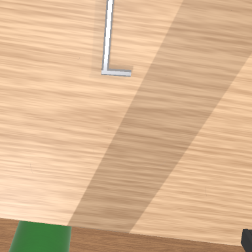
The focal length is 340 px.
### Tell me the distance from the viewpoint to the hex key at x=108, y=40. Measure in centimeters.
Approximately 25.7 centimetres.

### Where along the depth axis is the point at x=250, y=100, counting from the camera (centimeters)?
Looks like 28.9 centimetres.

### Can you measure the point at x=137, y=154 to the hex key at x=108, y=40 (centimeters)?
My estimate is 10.1 centimetres.

